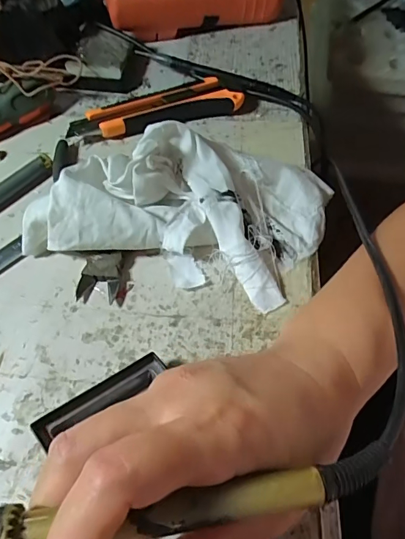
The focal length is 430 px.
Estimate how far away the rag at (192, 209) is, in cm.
30.0
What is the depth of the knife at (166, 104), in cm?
37.1
